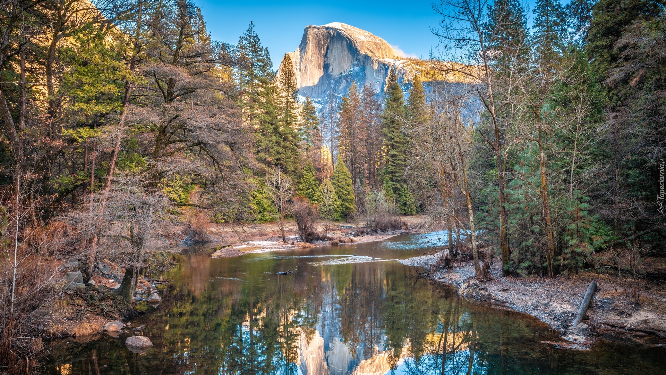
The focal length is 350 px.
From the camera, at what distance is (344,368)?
26.6 feet

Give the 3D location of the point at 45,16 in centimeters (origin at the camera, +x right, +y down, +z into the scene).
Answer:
(-1114, -665, 1366)

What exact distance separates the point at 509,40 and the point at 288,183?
20.1 m

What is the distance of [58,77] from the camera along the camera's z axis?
14.3 m

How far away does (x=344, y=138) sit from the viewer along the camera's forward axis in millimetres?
50906

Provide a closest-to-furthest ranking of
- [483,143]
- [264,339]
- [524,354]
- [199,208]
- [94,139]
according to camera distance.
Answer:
[524,354]
[264,339]
[94,139]
[199,208]
[483,143]

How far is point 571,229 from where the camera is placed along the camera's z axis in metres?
11.5

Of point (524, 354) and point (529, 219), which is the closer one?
point (524, 354)

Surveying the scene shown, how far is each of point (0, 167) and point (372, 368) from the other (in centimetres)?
1401

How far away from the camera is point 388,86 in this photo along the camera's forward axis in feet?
160

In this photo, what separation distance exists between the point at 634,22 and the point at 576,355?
37.4 feet

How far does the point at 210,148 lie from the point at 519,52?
1155cm

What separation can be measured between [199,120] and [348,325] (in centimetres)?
808

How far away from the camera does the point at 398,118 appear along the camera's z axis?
1443 centimetres

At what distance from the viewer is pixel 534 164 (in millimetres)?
12578

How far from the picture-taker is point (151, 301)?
511 inches

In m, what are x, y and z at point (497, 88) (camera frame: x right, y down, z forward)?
(5.73, -3.45, 12.23)

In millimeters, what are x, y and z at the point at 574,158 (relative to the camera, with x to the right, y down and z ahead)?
(7829, -950, 11406)

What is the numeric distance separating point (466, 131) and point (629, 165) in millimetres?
5963

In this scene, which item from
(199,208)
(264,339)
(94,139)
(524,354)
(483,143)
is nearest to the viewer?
(524,354)

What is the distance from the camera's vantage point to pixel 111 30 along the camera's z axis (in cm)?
1389

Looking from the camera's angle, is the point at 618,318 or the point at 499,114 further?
the point at 499,114

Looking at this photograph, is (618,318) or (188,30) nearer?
(618,318)
